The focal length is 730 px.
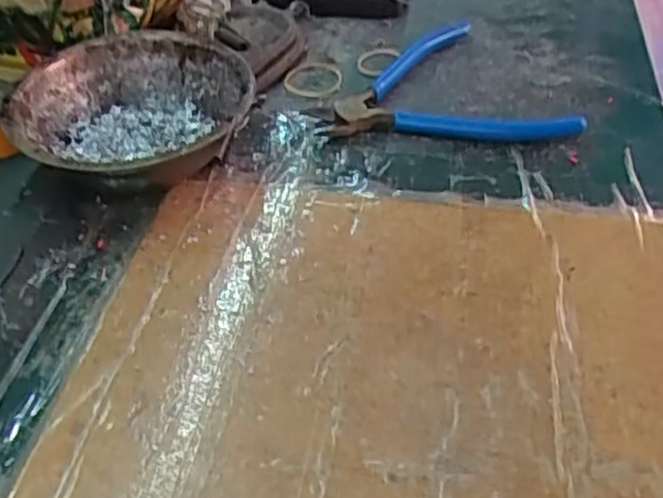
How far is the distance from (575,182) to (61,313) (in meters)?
0.260

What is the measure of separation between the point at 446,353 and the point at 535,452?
0.171ft

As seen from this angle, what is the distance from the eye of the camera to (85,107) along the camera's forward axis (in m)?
0.418

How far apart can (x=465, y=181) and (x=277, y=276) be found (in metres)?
0.118

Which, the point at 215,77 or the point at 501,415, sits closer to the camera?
the point at 501,415

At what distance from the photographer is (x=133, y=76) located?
0.427m

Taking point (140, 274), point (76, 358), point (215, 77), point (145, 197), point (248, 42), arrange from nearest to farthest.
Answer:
point (76, 358)
point (140, 274)
point (145, 197)
point (215, 77)
point (248, 42)

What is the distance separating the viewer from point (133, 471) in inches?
10.04

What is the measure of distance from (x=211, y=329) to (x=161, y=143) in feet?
0.463

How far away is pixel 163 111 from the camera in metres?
0.425

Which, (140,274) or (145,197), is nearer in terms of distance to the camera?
(140,274)

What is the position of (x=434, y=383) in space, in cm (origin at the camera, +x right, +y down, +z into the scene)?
(4.0, 5.2, 28.3)

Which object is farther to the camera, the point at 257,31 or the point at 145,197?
the point at 257,31

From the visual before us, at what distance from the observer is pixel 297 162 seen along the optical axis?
396 millimetres

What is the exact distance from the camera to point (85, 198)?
1.226ft

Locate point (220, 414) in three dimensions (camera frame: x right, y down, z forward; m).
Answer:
(-0.042, 0.062, 0.271)

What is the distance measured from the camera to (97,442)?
0.263m

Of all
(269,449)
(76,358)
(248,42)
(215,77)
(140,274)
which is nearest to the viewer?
(269,449)

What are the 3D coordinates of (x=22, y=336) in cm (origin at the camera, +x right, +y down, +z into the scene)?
(-13.2, 3.8, 30.7)

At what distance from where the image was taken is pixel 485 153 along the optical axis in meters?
0.403

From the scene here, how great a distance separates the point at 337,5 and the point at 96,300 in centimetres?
29.3

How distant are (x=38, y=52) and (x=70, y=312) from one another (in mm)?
215

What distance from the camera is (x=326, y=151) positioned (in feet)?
1.321
